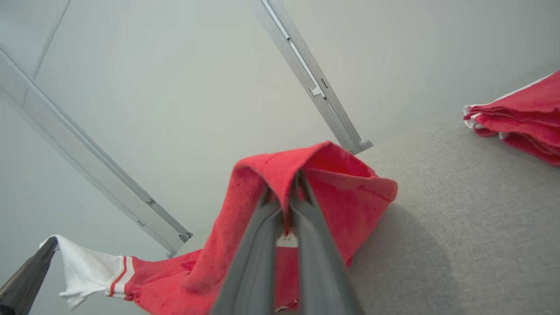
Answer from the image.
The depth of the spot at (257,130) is 83.4 cm.
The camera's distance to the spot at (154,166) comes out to 103.3 cm.
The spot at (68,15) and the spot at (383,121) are 124.7 cm apart.
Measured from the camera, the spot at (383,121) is 72.6 cm away.
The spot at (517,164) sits 21.5 cm from the camera.
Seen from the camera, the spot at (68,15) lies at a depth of 77.7 cm.
